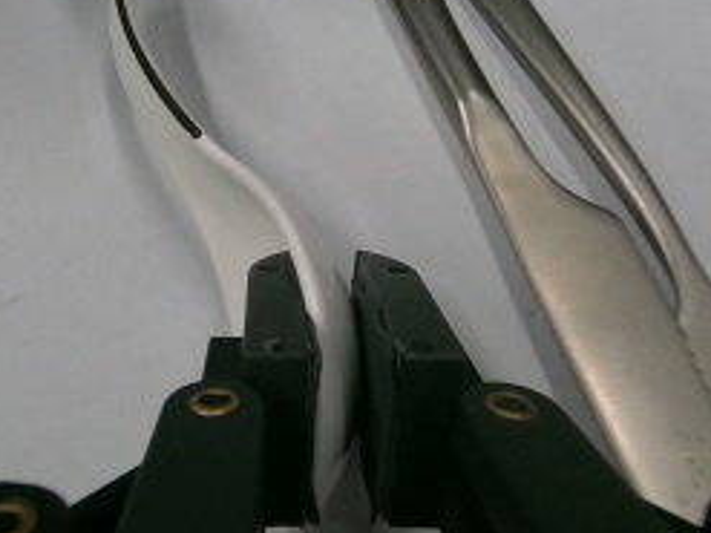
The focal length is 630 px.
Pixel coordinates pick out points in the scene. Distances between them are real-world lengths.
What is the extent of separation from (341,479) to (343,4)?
4.76 inches

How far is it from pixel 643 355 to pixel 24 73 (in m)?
0.160

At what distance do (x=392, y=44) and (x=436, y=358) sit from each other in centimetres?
10.6

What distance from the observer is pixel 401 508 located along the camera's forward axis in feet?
0.239

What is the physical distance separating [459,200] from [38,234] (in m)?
0.094

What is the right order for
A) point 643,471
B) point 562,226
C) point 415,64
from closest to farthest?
point 643,471
point 562,226
point 415,64

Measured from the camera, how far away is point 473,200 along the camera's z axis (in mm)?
133

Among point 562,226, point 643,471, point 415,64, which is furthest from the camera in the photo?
point 415,64

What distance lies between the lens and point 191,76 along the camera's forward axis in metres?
0.154

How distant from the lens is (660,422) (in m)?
0.110

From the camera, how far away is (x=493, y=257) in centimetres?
12.8

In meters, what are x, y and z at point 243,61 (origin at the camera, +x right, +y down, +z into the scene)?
(-0.029, -0.052, 0.156)

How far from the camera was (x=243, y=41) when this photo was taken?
0.159 metres

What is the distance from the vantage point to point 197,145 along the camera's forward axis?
12.3cm

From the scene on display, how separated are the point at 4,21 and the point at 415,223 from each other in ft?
0.444

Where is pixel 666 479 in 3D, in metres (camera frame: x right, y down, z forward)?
(0.048, 0.033, 0.106)

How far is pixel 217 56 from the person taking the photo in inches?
6.17

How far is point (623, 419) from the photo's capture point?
0.362 feet

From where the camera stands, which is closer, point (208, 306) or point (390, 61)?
point (208, 306)

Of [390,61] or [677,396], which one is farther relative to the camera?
[390,61]

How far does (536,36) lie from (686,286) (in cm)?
6.6

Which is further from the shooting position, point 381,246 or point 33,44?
point 33,44

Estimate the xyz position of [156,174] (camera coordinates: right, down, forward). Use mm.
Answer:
(-46, -21, 140)
